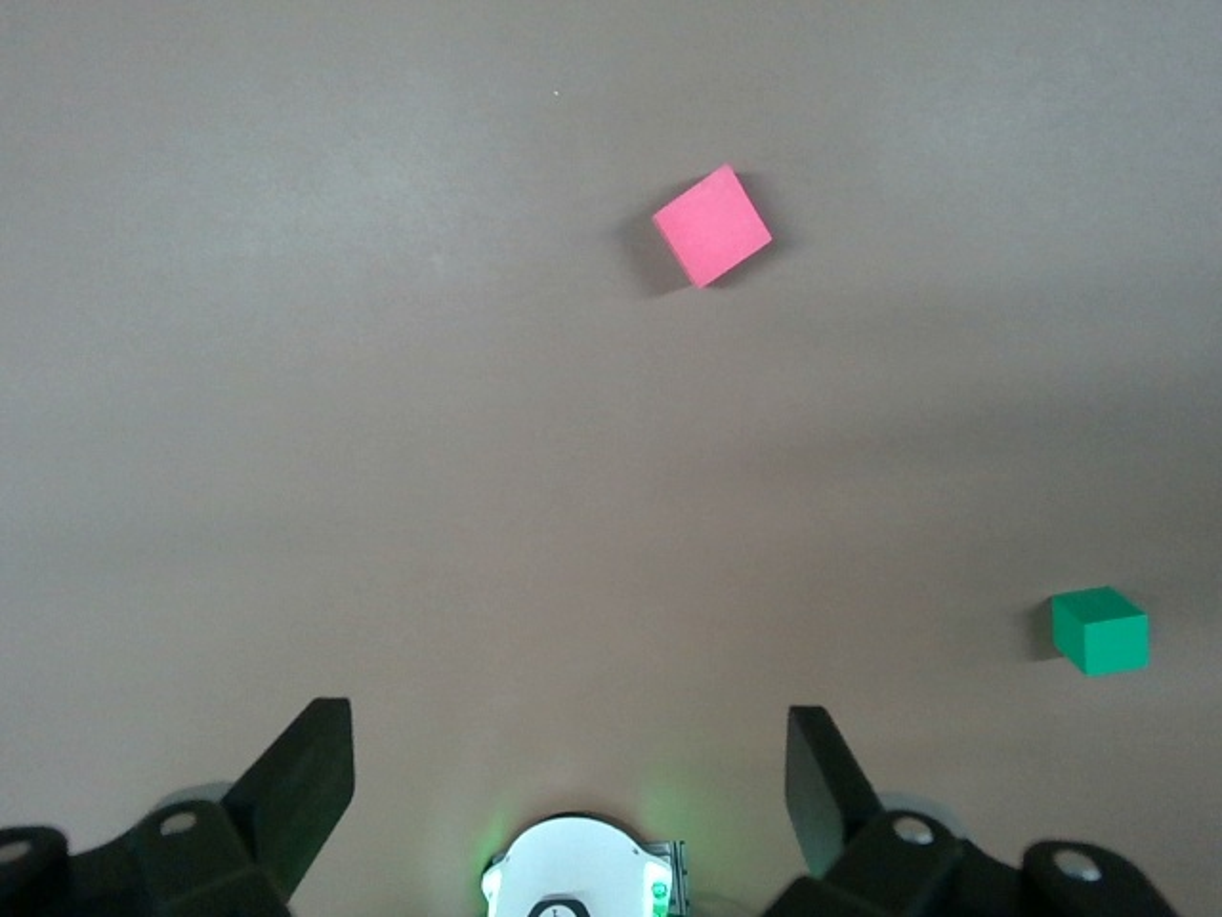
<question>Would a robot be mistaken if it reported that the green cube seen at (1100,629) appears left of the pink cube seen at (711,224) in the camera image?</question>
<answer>Yes.</answer>
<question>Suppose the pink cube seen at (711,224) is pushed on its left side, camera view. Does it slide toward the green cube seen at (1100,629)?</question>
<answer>Yes.</answer>
